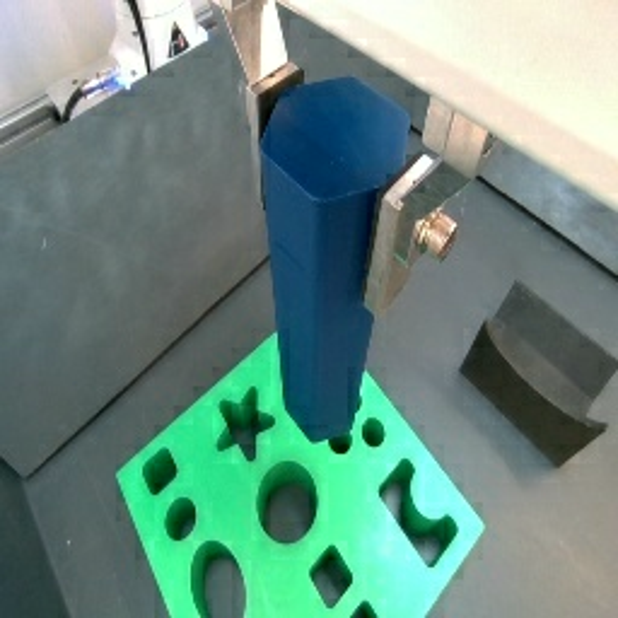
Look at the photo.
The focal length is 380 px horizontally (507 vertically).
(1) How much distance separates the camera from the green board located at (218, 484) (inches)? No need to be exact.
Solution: 13 in
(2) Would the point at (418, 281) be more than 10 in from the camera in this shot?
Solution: yes
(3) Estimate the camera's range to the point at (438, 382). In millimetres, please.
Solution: 434 mm
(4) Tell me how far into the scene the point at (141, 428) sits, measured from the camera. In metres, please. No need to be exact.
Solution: 0.41 m
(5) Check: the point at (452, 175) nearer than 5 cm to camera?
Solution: no
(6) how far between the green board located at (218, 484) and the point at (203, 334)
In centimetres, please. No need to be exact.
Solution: 17 cm
